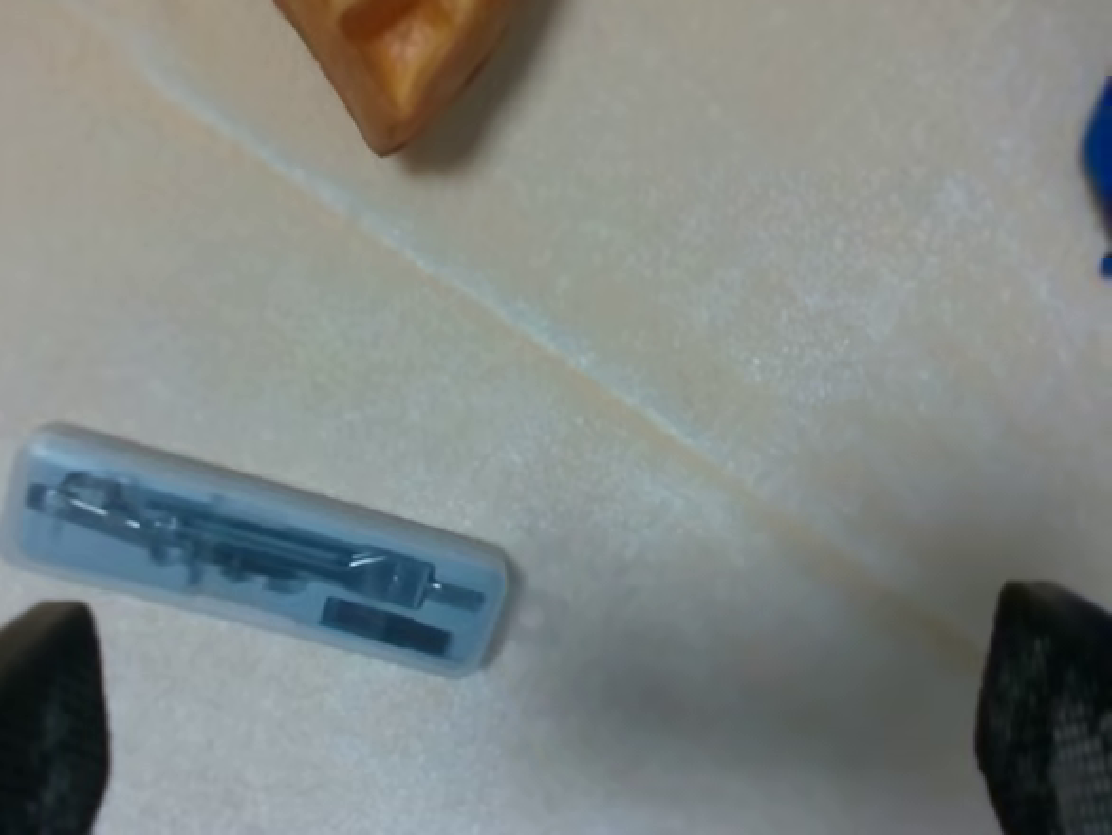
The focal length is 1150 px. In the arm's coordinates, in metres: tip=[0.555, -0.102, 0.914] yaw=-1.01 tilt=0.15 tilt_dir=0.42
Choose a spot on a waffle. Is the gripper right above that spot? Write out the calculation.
Waffle: at (401, 8)
Spot straight below the gripper: (481, 325)
Error right in the picture: about -0.018 m
Error up in the picture: about 0.073 m
Picture right, in the arm's axes = (cos(yaw), sin(yaw)) = (cos(-1.01), sin(-1.01)) = (0.532, -0.847)
Picture up, in the arm's axes = (-sin(yaw), cos(yaw)) = (0.847, 0.532)
Move = error right * picture right + error up * picture up = -0.018 * (0.532, -0.847) + 0.073 * (0.847, 0.532) = (0.052, 0.054) m
Target = tip + move = (0.555, -0.102) + (0.052, 0.054) = (0.607, -0.048) m
Distance to move = sqrt(0.052^2 + 0.054^2) = 0.075 m
Lined up (within 0.02 m)? 0.075 >= 0.02, so no
